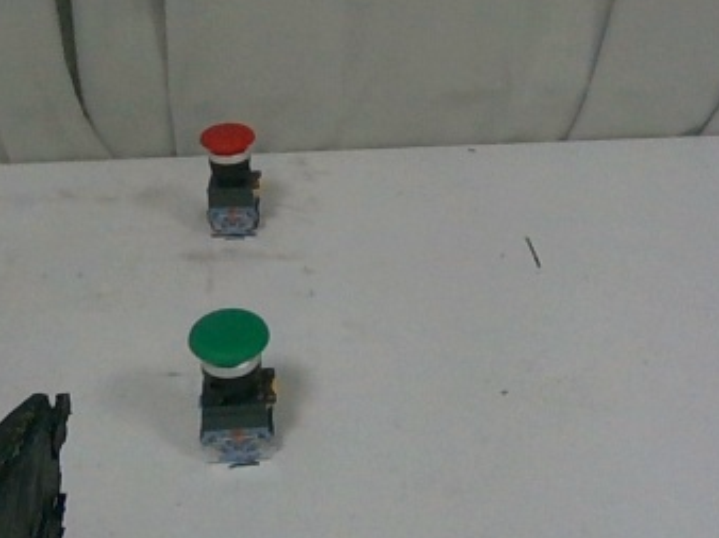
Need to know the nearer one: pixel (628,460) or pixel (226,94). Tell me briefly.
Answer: Pixel (628,460), by the look of it.
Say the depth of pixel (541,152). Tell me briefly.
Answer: 71.3 centimetres, roughly.
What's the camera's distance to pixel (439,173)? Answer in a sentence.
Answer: Pixel (439,173) sits about 68.5 centimetres away.
